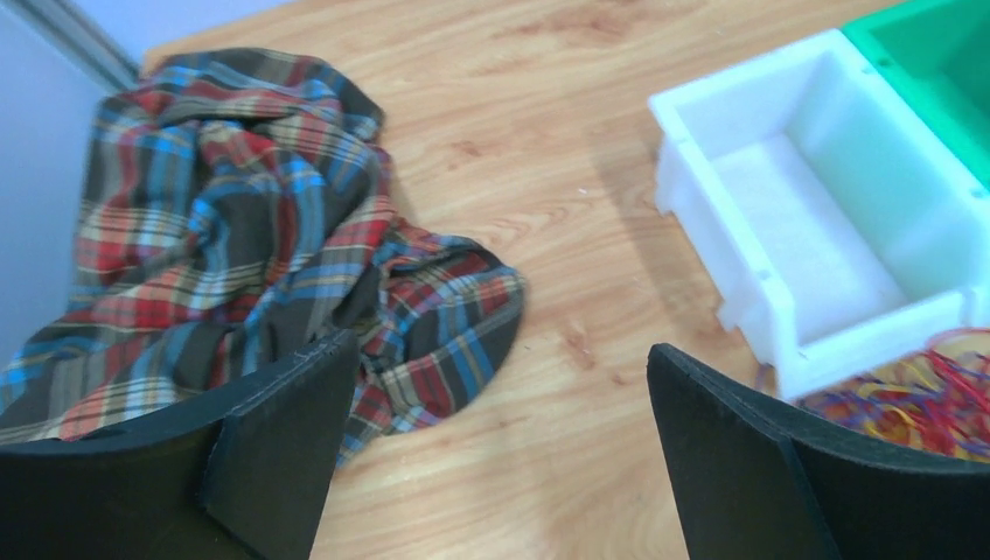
<question>Would a gripper entering from the left border of the photo reach the green plastic bin located at (922, 40) sooner than one entering from the right border?</question>
<answer>No.</answer>
<question>Which way should a virtual pan shift the view, left or right, so that the green plastic bin located at (922, 40) drifts toward the centre?</question>
<answer>Right.</answer>
